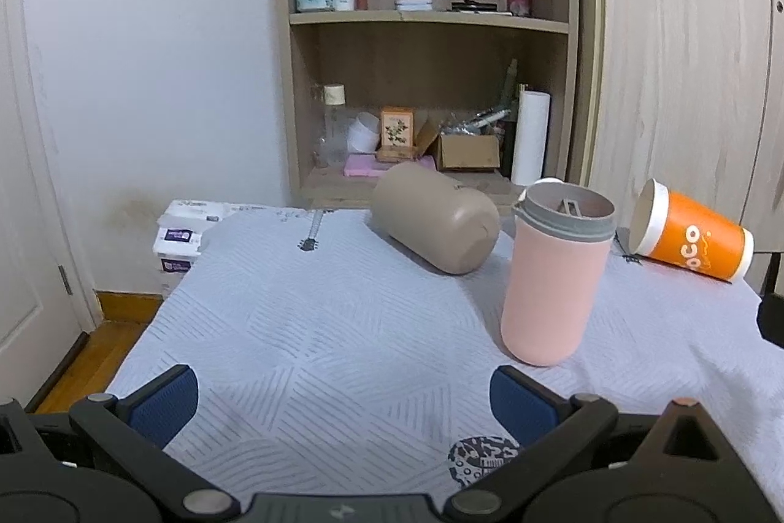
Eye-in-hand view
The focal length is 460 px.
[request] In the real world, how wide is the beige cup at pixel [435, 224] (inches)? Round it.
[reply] Just about 3 in.
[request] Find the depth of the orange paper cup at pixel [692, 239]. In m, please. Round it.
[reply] Approximately 0.35 m.
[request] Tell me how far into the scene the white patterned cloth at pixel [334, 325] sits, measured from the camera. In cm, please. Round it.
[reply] I'd estimate 34 cm.
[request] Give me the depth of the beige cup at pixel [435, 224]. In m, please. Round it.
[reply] Maybe 0.37 m.
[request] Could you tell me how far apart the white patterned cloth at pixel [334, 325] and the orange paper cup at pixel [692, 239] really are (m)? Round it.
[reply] I'd say 0.36 m.
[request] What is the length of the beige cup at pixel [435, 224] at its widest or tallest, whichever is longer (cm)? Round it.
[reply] 12 cm end to end.
